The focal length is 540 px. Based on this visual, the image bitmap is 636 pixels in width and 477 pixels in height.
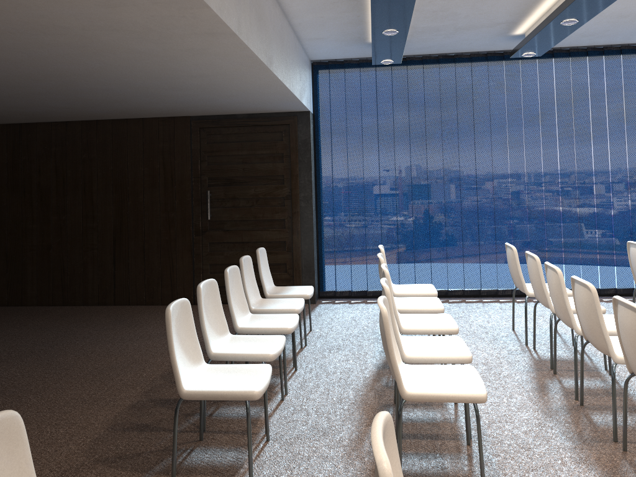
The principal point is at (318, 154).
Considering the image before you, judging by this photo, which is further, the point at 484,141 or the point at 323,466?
the point at 484,141

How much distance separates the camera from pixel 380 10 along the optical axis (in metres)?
4.40

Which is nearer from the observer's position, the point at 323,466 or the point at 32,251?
the point at 323,466

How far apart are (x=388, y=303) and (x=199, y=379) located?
1209mm

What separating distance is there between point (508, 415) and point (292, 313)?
177 cm

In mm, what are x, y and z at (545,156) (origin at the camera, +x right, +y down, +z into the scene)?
(2874, 22, 6872)

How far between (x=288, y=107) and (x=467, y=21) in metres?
2.28

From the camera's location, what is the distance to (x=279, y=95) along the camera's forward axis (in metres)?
5.70

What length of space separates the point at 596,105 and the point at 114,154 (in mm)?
6248

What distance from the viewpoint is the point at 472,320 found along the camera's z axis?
5884 mm

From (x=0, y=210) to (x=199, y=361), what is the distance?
5.47 metres

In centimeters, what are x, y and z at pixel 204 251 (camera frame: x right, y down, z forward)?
(-148, 126, 709)

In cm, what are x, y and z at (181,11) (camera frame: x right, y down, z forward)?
(-70, -74, 281)

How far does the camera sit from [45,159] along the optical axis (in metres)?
7.33

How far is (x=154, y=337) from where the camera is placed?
5606mm

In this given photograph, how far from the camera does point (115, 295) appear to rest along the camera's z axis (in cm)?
715

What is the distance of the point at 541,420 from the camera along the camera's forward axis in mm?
3459

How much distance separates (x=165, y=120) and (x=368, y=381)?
4.40m

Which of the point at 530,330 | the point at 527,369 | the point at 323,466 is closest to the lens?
the point at 323,466

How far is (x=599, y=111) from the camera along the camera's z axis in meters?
6.85

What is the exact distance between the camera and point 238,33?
333 cm

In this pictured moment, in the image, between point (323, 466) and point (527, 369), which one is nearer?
point (323, 466)

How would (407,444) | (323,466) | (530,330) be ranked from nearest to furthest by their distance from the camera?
(323,466) < (407,444) < (530,330)
